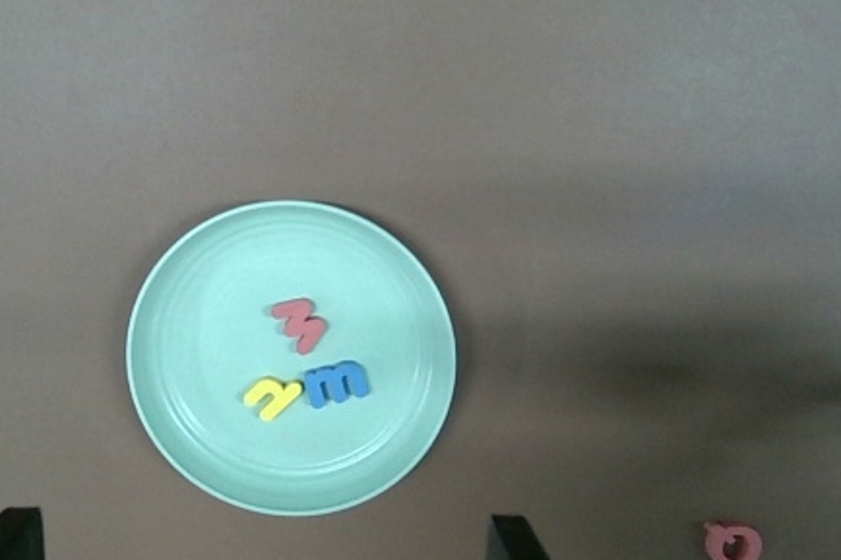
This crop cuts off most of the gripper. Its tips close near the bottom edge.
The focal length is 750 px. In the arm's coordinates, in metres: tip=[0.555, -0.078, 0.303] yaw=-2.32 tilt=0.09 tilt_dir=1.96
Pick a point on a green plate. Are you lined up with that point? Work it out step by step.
Green plate: at (185, 435)
Spot straight below the gripper: (315, 285)
Offset right in the image ≈ -0.086 m
Offset up in the image ≈ -0.097 m
Image right, in the arm's axes = (cos(yaw), sin(yaw)) = (cos(-2.32), sin(-2.32)) = (-0.681, -0.732)
Image up, in the arm's axes = (-sin(yaw), cos(yaw)) = (0.732, -0.681)
Move = offset right · image right + offset up · image up = -0.086 · (-0.681, -0.732) + (-0.097) · (0.732, -0.681) = (-0.012, 0.129) m
Goal = tip + move = (0.555, -0.078) + (-0.012, 0.129) = (0.543, 0.051) m
Length of the move = √((-0.012)² + 0.129²) = 0.130 m
Lined up (within 0.02 m)? 0.130 ≥ 0.02, so no
